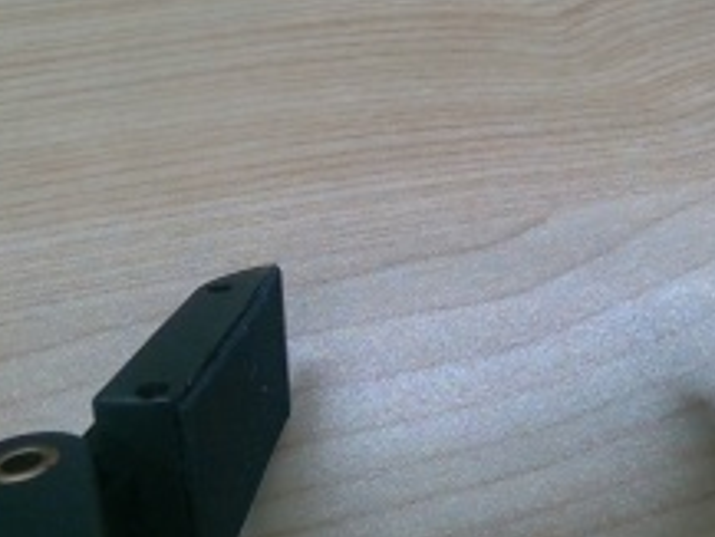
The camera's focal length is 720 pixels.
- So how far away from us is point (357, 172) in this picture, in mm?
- 131 mm
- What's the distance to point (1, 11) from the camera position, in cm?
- 16.0 cm
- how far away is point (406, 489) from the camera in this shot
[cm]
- 10.1 cm
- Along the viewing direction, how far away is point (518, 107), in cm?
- 13.6 cm
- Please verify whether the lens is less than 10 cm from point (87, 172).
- Nope
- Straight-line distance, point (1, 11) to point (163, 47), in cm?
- 3.8 cm
